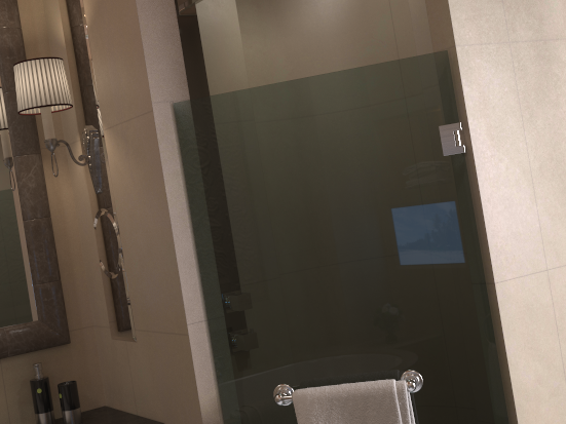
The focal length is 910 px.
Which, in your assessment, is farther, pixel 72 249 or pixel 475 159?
pixel 72 249

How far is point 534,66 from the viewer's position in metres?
2.57

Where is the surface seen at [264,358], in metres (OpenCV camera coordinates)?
(-0.11, 0.85, 5.30)

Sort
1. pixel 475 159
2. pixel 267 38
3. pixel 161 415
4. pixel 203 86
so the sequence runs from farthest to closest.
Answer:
1. pixel 267 38
2. pixel 203 86
3. pixel 161 415
4. pixel 475 159

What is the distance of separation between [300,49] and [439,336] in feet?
8.07

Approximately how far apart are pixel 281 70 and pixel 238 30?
0.30 meters

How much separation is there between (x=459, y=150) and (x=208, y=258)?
2778 millimetres

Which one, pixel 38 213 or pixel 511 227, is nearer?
pixel 511 227

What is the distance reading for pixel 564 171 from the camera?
2.60 m

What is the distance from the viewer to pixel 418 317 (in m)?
5.66

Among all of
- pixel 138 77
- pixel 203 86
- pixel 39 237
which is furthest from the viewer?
pixel 203 86

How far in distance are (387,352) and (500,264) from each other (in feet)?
10.6

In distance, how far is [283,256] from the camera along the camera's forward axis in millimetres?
5599

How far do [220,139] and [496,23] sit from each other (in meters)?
3.28

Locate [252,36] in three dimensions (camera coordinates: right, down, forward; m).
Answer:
(-0.13, -0.73, 3.76)

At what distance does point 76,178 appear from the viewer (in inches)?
123

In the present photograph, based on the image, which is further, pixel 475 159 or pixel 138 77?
pixel 138 77

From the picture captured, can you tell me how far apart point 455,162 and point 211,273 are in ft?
5.18

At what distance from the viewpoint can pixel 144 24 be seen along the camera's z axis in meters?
2.56

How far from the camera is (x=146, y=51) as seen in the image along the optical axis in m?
2.55

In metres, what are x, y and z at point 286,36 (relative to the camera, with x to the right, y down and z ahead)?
(0.01, -0.74, 3.83)

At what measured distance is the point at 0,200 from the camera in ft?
9.90

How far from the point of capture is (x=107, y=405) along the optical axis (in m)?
3.18
